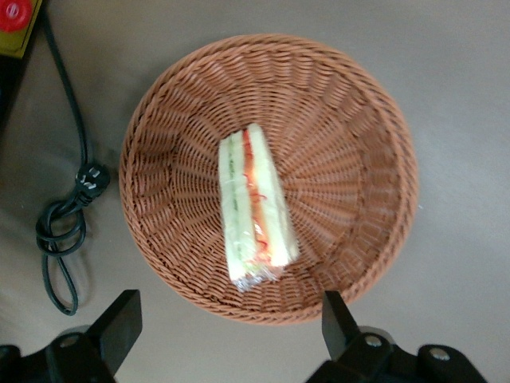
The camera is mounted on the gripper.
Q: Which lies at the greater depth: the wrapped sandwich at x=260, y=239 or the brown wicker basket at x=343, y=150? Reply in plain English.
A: Of the two, the wrapped sandwich at x=260, y=239 and the brown wicker basket at x=343, y=150, the farther is the brown wicker basket.
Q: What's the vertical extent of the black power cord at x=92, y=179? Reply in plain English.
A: The black power cord at x=92, y=179 rises 3.1 cm from the table.
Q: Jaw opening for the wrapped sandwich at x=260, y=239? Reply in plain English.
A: In reality, the wrapped sandwich at x=260, y=239 is 6.0 cm wide.
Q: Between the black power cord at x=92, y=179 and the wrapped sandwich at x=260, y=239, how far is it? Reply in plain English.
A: The vector from the wrapped sandwich at x=260, y=239 to the black power cord at x=92, y=179 has a length of 22.2 cm.
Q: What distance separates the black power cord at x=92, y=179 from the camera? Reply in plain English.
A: Looking through the camera, the black power cord at x=92, y=179 is about 35.2 cm away.
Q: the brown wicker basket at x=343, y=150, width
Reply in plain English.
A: The real-world width of the brown wicker basket at x=343, y=150 is close to 28.7 cm.
